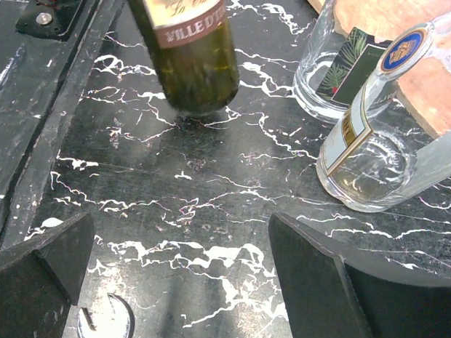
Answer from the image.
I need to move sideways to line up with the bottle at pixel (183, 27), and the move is 0.3 cm right.
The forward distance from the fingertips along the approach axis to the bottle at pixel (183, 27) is 14.9 cm.
